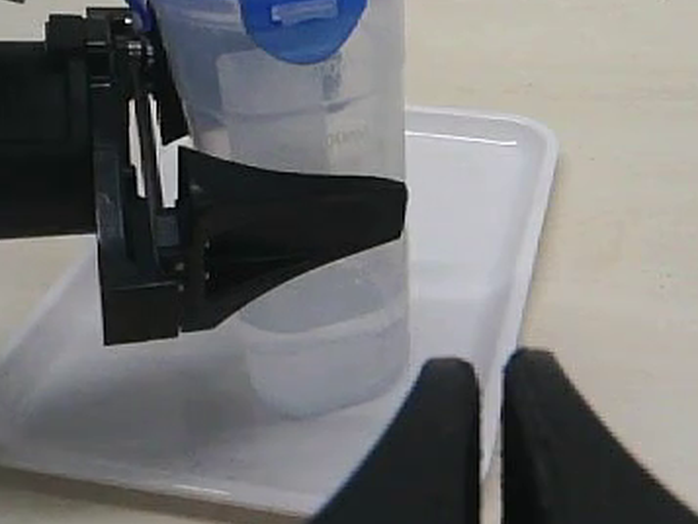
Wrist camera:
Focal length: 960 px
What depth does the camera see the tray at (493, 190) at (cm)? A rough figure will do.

48

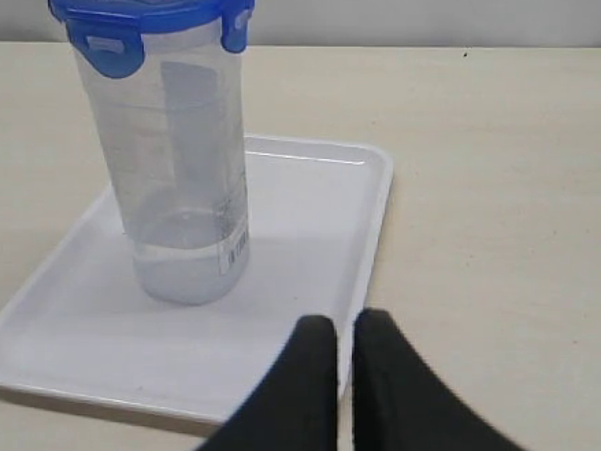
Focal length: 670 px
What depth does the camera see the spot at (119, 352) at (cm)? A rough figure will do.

37

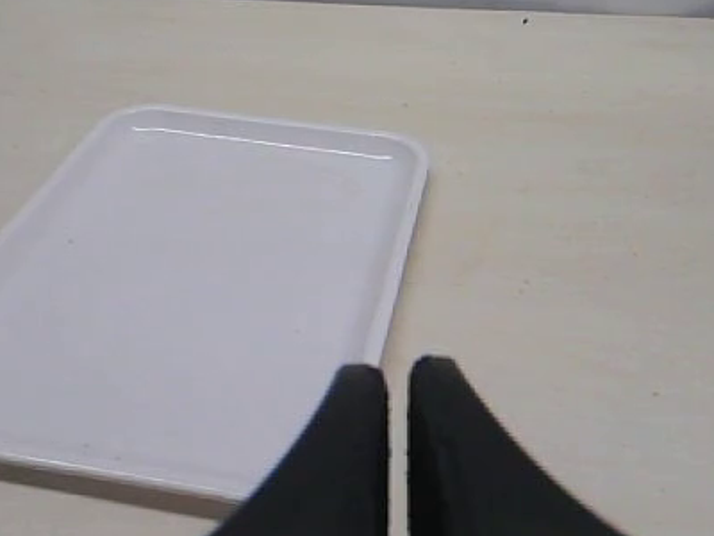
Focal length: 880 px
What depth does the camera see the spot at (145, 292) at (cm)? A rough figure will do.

40

